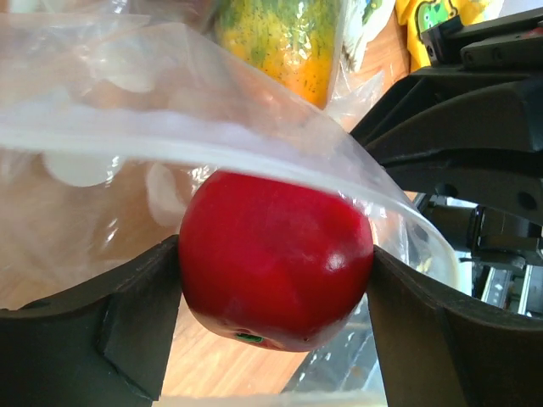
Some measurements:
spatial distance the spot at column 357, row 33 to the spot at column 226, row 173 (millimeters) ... 196
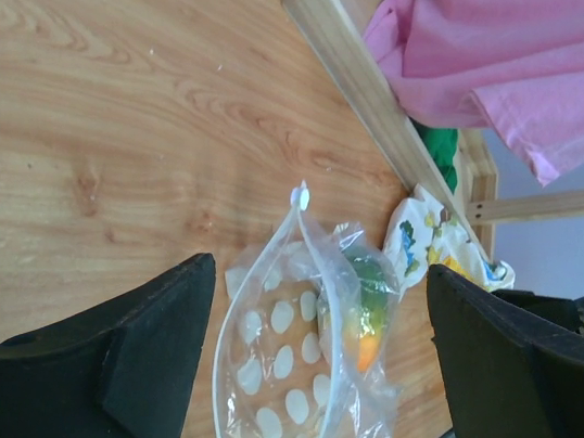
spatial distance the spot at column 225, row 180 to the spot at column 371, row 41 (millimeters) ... 340
